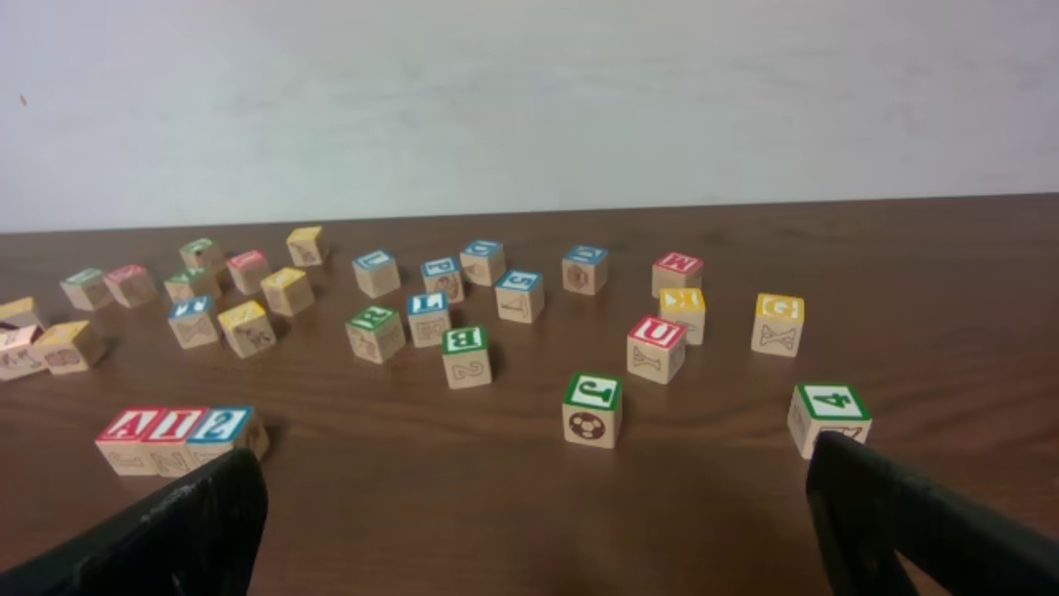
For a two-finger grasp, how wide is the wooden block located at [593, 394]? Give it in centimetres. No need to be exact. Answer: 3 cm
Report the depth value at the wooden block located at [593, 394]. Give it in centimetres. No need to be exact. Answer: 31 cm
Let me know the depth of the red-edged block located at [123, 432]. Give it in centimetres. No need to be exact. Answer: 32 cm
